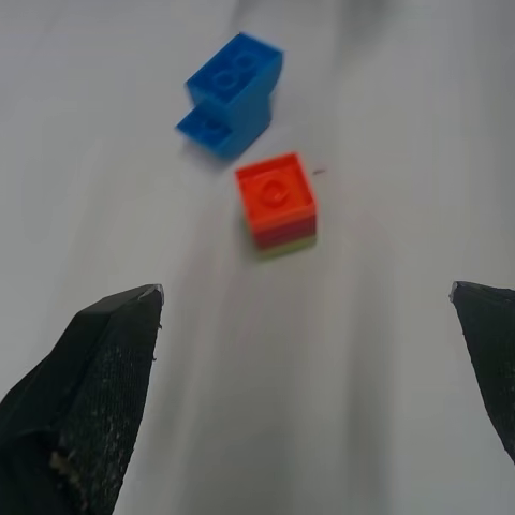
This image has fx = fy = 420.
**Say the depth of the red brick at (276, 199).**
7.2 inches

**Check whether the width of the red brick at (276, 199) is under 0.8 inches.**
no

